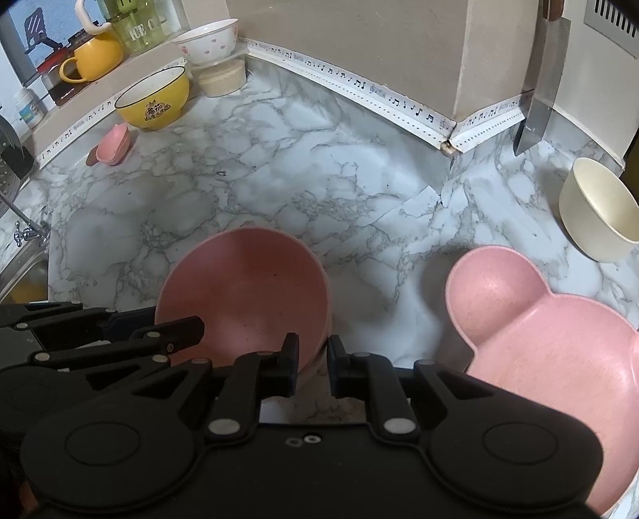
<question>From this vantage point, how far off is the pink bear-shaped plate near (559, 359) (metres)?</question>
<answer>Around 0.147 m.</answer>
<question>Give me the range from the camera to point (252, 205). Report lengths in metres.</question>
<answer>Around 0.283 m.</answer>
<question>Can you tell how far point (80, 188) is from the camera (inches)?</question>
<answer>Around 14.5 in.</answer>
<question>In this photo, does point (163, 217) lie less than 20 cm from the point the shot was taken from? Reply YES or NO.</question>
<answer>NO.</answer>
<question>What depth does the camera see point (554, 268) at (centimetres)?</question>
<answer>Around 21.0 cm.</answer>
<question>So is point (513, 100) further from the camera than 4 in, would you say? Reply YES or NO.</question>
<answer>YES.</answer>
